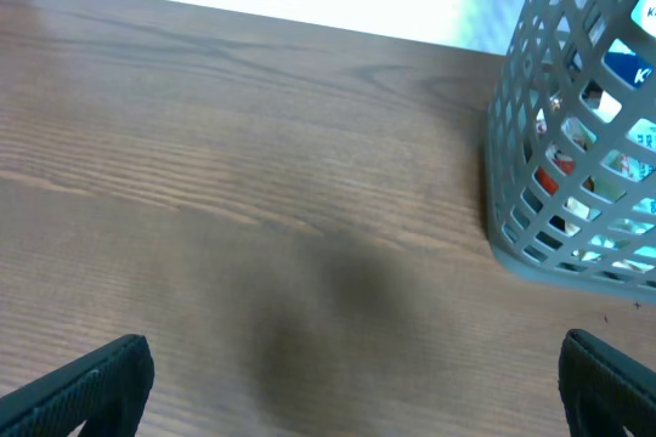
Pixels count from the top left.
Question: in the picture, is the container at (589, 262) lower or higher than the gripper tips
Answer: higher

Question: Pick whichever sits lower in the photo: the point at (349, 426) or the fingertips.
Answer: the point at (349, 426)

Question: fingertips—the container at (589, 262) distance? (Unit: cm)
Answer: 27.2

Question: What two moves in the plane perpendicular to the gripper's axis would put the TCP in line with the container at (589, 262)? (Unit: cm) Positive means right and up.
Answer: (18.7, -8.5)

